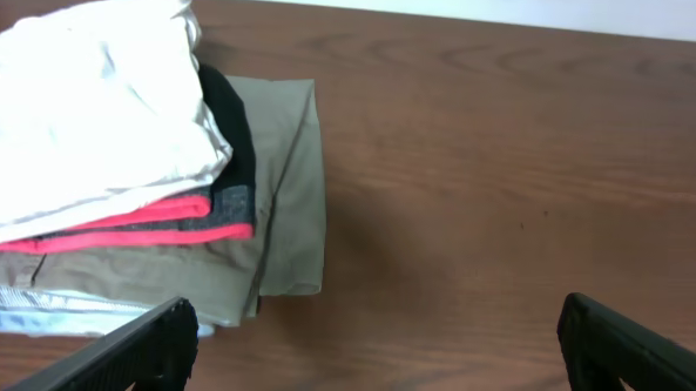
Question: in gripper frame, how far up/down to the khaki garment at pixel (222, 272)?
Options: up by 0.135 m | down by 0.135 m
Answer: down by 0.135 m

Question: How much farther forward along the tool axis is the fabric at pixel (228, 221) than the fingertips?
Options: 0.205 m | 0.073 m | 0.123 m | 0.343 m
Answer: 0.205 m

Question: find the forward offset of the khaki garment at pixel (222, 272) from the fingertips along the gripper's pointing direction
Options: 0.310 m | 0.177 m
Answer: 0.177 m

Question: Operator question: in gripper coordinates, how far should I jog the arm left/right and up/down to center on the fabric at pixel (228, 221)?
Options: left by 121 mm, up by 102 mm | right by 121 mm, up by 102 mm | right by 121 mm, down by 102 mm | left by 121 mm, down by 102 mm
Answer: left by 121 mm, down by 102 mm

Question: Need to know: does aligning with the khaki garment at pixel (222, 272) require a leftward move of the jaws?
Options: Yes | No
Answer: Yes

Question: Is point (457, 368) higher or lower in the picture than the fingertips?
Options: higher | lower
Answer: lower

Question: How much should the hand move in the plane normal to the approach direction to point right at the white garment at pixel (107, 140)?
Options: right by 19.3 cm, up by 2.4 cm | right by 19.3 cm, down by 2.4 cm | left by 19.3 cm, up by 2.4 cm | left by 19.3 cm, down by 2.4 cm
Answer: left by 19.3 cm, down by 2.4 cm

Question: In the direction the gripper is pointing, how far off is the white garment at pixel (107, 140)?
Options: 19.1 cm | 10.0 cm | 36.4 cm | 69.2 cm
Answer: 19.1 cm

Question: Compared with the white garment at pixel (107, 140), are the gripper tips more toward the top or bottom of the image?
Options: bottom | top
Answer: bottom

